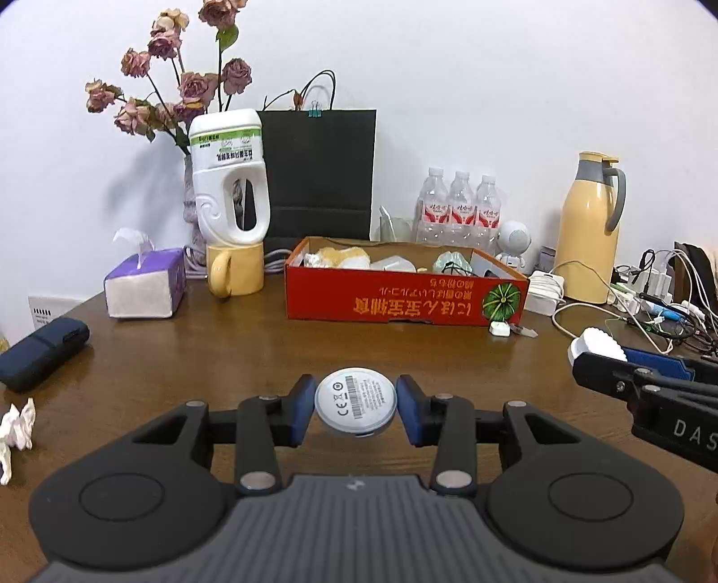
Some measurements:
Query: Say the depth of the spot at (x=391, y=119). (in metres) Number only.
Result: 0.668
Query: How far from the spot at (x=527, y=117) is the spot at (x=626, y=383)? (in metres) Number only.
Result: 0.776
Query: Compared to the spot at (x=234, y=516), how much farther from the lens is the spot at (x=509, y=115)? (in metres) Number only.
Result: 0.606
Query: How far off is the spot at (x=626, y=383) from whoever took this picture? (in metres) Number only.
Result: 0.118
